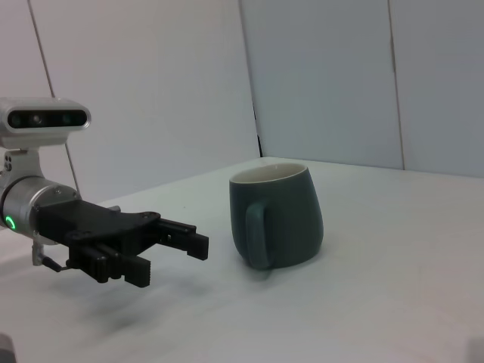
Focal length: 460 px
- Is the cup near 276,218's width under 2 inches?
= Nope
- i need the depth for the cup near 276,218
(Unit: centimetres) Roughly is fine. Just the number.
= 44
